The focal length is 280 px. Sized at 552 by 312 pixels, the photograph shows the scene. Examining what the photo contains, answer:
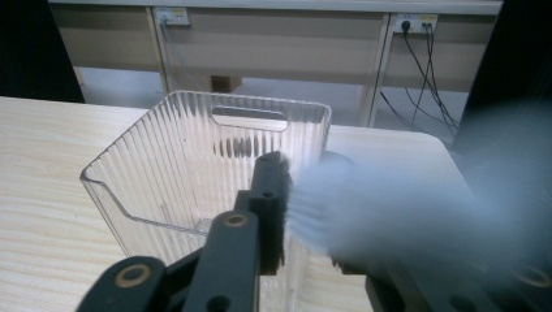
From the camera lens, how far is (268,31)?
1412mm

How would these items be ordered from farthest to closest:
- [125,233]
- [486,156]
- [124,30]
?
[124,30]
[486,156]
[125,233]

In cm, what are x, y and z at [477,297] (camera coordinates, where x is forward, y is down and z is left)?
(4.7, 2.3, -3.3)

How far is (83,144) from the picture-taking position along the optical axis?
14.29 inches

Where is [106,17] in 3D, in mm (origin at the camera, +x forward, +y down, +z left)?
(1506, -743, 909)

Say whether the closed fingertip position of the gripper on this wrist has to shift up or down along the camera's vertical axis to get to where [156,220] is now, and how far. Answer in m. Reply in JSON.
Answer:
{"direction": "down", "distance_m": 0.037}

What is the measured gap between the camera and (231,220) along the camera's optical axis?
6.8 cm

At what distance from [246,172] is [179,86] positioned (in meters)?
1.609

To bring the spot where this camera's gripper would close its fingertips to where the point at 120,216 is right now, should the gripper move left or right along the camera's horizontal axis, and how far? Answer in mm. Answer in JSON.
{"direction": "left", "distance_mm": 83}

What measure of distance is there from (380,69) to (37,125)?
1.389 metres

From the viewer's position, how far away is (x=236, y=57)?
151.3 centimetres

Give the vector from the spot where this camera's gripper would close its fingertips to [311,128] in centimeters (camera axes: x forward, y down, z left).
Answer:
(7.1, -2.4, -1.5)

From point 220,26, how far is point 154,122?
56.07 inches

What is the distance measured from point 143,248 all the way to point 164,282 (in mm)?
95

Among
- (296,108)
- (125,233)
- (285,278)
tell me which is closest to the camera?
(285,278)

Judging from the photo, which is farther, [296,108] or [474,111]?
[474,111]

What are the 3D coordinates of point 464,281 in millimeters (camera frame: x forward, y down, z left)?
(49, 22, -33)

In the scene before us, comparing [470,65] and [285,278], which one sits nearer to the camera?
[285,278]

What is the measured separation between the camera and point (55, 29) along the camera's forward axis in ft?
3.805

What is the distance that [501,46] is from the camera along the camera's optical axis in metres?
0.964

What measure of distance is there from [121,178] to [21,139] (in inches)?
13.20

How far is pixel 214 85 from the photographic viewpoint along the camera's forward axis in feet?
7.136

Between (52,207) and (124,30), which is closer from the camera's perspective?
(52,207)

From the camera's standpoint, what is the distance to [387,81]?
4.750 feet

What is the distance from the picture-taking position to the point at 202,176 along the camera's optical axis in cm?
22.8

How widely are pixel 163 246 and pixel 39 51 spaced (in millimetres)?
1493

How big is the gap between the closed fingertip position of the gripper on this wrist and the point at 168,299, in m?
0.067
